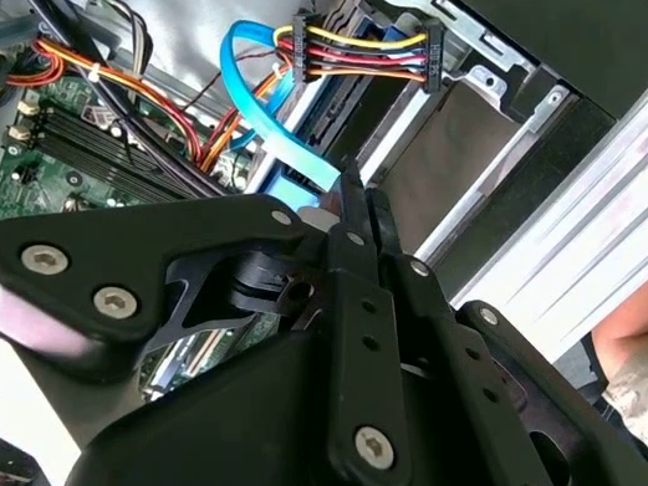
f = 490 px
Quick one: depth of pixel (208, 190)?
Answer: about 11.6 inches
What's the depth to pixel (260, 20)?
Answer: about 12.8 inches
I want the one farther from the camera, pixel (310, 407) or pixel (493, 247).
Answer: pixel (493, 247)
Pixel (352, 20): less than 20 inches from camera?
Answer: yes
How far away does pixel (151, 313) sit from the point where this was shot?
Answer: about 2.9 inches
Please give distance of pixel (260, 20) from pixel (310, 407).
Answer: about 12.1 inches
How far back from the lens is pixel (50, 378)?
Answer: about 2.7 inches
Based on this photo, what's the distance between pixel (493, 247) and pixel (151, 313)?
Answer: about 6.8 inches
